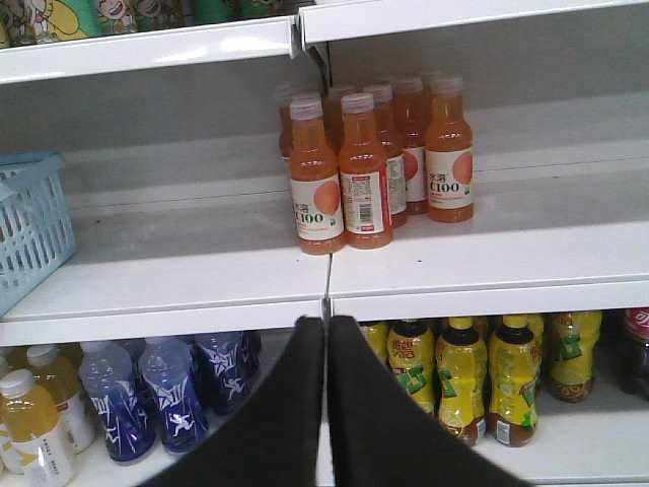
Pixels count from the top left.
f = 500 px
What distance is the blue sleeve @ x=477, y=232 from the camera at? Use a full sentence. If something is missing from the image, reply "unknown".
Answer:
unknown
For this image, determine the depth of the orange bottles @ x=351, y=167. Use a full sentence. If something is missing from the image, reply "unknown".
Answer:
Relative to the camera, the orange bottles @ x=351, y=167 sits at a depth of 24.8 inches.
